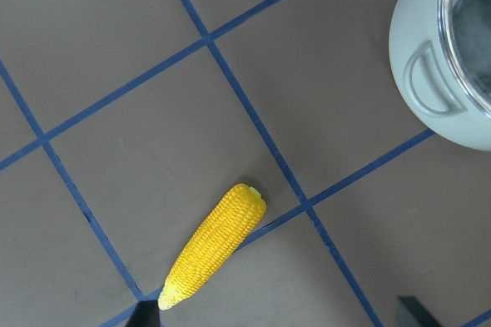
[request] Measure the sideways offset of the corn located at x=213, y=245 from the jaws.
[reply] 4.7 centimeters left
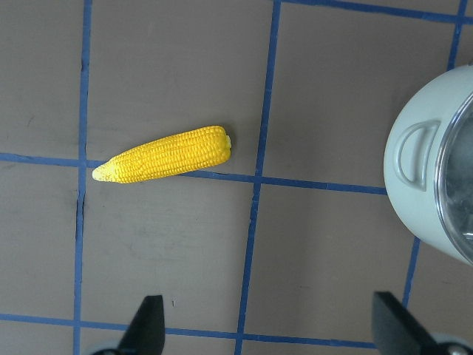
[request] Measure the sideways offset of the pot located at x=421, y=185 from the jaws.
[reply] 17.7 centimeters right
